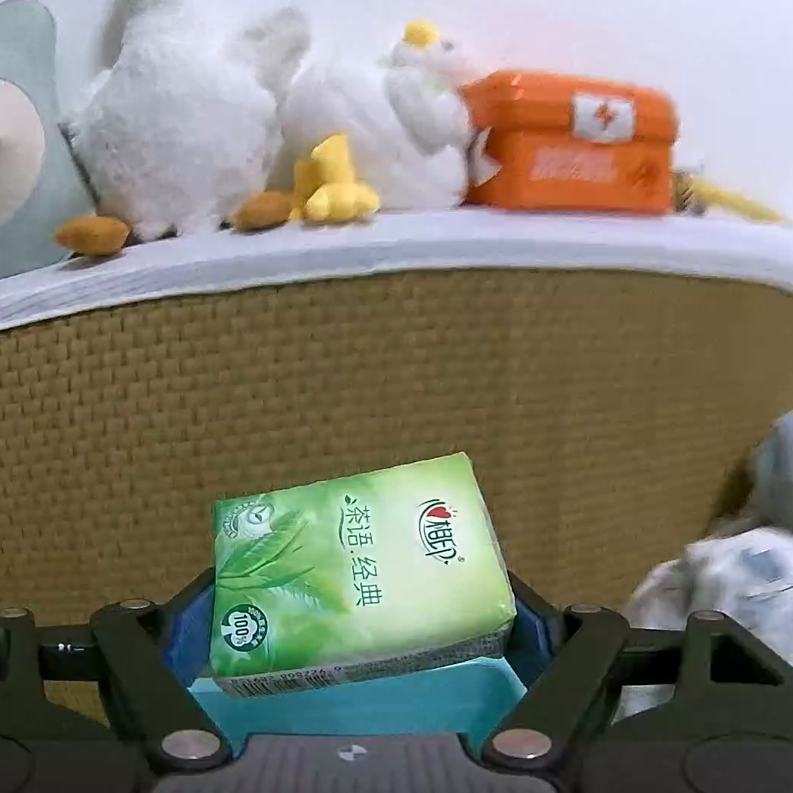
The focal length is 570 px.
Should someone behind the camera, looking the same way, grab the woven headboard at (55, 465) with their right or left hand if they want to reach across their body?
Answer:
right
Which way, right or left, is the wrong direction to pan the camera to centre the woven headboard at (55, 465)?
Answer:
right
